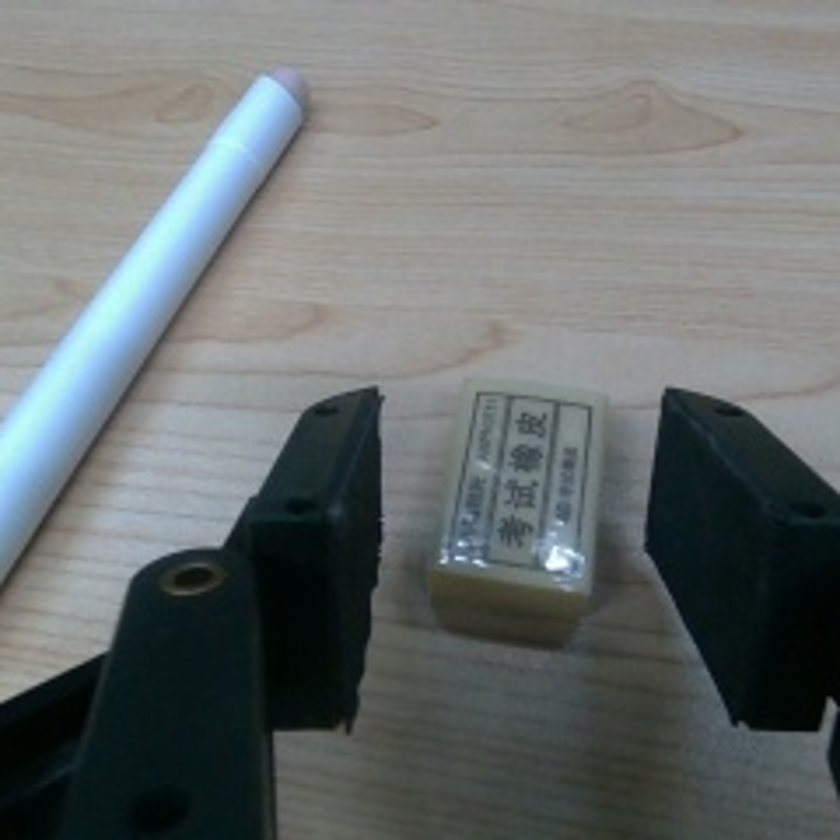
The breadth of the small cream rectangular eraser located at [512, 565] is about 2.1 cm.
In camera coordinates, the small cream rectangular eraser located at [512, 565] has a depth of 10.2 cm.
